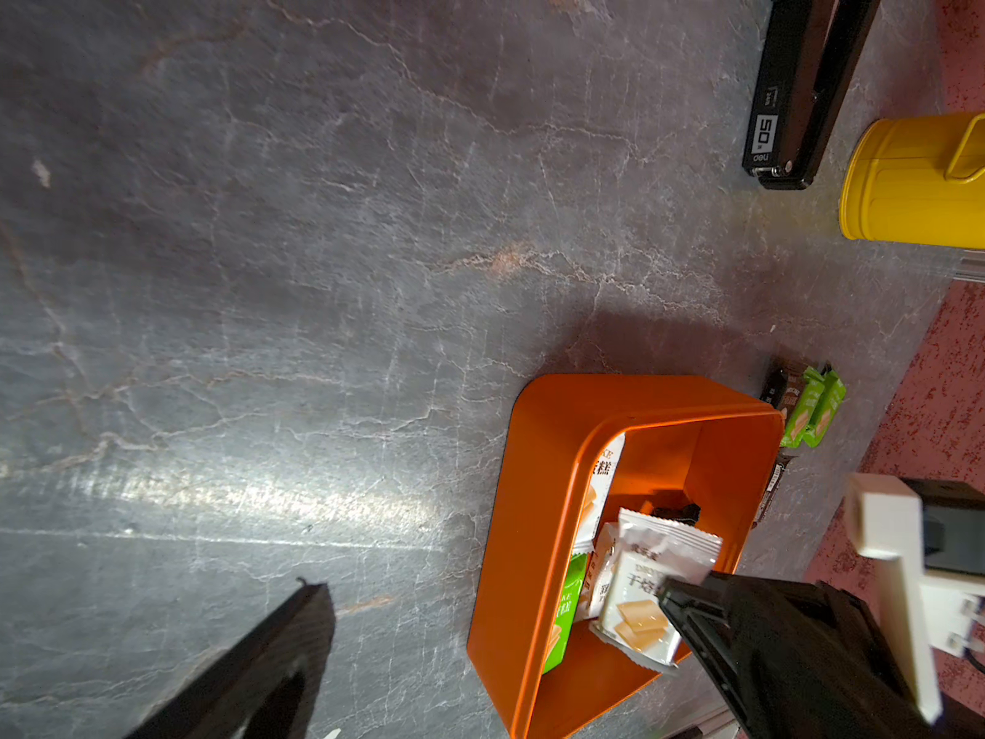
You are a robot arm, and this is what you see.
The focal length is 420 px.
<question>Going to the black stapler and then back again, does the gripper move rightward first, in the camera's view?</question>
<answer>yes</answer>
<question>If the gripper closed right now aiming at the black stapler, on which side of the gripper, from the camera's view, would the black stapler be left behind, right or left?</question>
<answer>right</answer>
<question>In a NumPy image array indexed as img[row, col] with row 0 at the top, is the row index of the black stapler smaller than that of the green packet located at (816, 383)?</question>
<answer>yes</answer>
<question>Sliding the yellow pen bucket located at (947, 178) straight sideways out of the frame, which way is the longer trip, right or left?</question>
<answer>left</answer>
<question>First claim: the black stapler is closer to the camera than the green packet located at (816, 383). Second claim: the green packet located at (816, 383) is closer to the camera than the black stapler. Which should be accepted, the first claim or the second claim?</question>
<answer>the first claim</answer>
